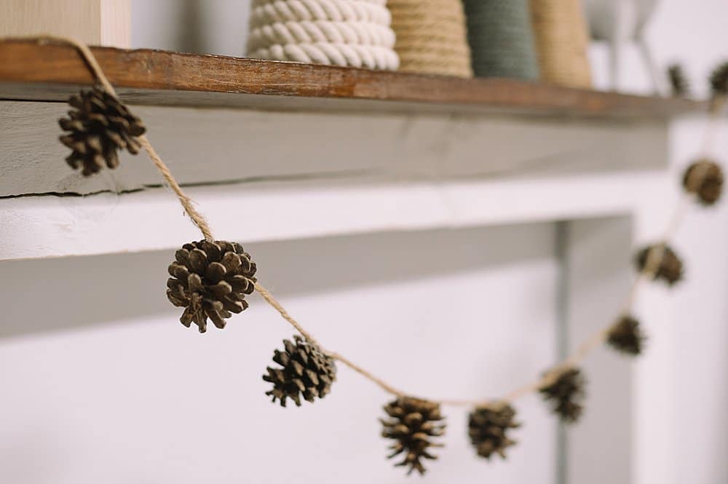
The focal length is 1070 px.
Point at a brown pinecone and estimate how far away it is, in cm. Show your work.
Pixel: (210, 282)
Edge pixels: (180, 320), (242, 247)
Apparent span = √((242 − 180)² + (320 − 247)²) = 96 px
True span ≈ 5.1 cm
Depth = focal length × true span ÷ apparent span = 1070 × 5.1 ÷ 96 = 56.8 cm
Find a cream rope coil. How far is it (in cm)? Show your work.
Pixel: (320, 33)
Edge pixels: (250, 35), (393, 33)
Apparent span = √((393 − 250)² + (35 − 33)²) = 143 px
True span ≈ 8.6 cm
Depth = focal length × true span ÷ apparent span = 1070 × 8.6 ÷ 143 = 64.3 cm
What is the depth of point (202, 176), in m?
0.695
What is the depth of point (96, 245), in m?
0.647
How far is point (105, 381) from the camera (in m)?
0.729
